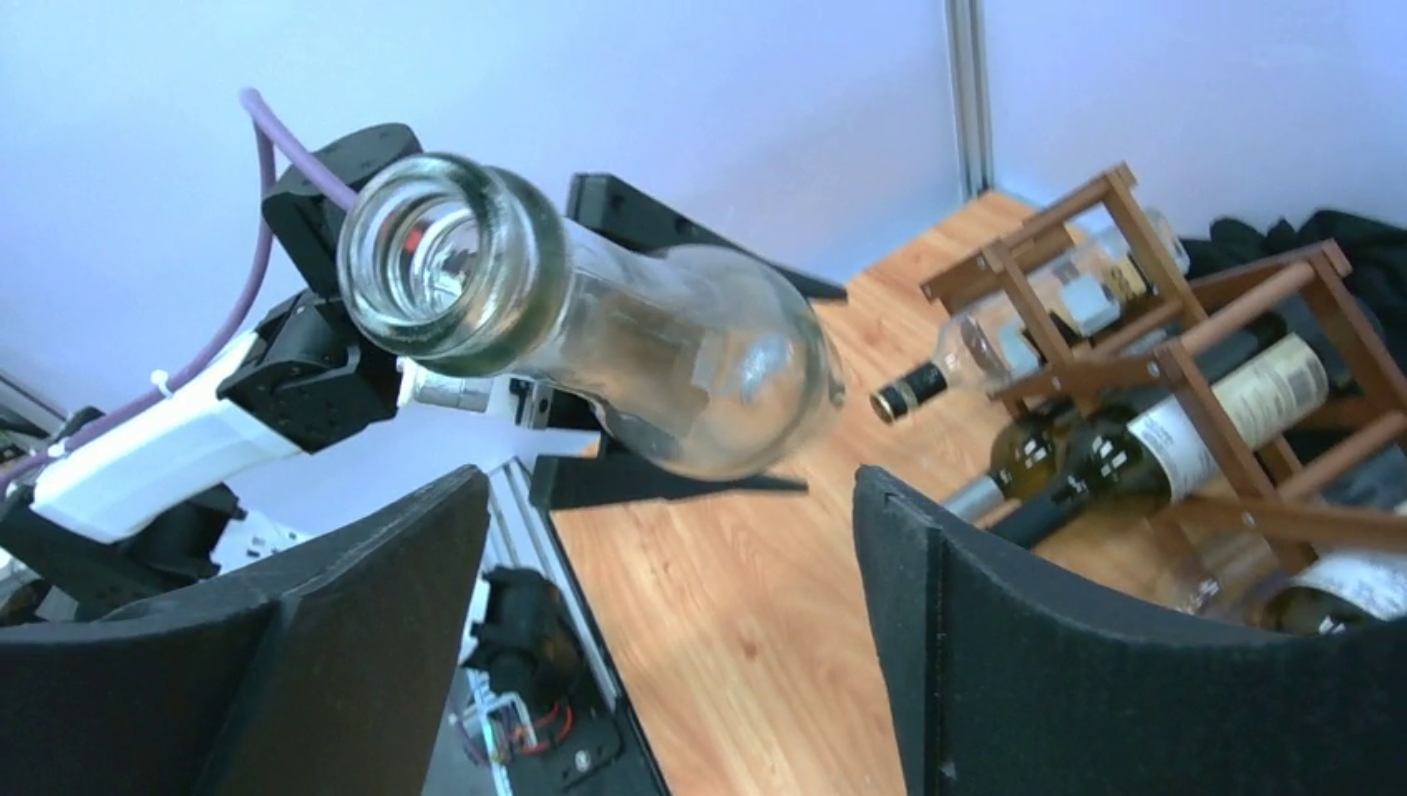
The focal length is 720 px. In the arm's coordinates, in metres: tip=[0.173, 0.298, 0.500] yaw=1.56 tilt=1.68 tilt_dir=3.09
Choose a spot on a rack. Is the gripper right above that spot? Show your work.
Rack: pixel (1273, 506)
Going straight down, the gripper lands: below the picture
Gap right in the picture ≈ 0.249 m
Gap up in the picture ≈ 0.150 m
Picture right, in the arm's axes = (cos(yaw), sin(yaw)) = (cos(1.56), sin(1.56)) = (0.011, 1.000)
Picture up, in the arm's axes = (-sin(yaw), cos(yaw)) = (-1.000, 0.011)
Move = gap right × picture right + gap up × picture up = 0.249 × (0.011, 1.000) + 0.150 × (-1.000, 0.011) = (-0.147, 0.251) m
Target = tip + move = (0.173, 0.298) + (-0.147, 0.251) = (0.026, 0.549) m
Length of the move = √((-0.147)² + 0.251²) = 0.291 m
Lined up (within 0.02 m)? 0.291 ≥ 0.02, so no
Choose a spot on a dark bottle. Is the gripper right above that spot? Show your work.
Dark bottle: pixel (1135, 455)
Going straight down, the gripper lands: below the picture
Gap right in the picture ≈ 0.199 m
Gap up in the picture ≈ 0.199 m
Picture right, in the arm's axes = (cos(yaw), sin(yaw)) = (cos(1.56), sin(1.56)) = (0.011, 1.000)
Picture up, in the arm's axes = (-sin(yaw), cos(yaw)) = (-1.000, 0.011)
Move = gap right × picture right + gap up × picture up = 0.199 × (0.011, 1.000) + 0.199 × (-1.000, 0.011) = (-0.197, 0.201) m
Target = tip + move = (0.173, 0.298) + (-0.197, 0.201) = (-0.024, 0.499) m
Length of the move = √((-0.197)² + 0.201²) = 0.281 m
Lined up (within 0.02 m)? 0.281 ≥ 0.02, so no
